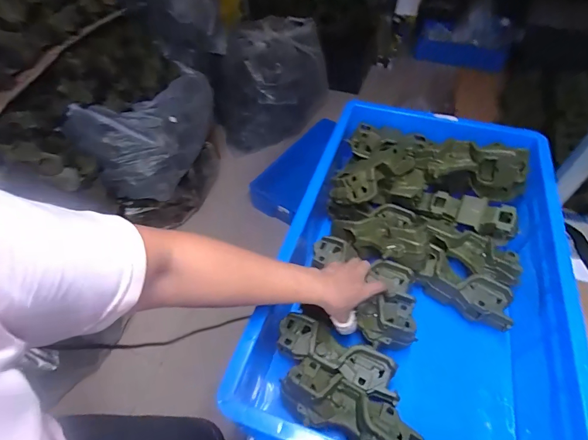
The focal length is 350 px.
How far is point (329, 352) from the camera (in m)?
0.474
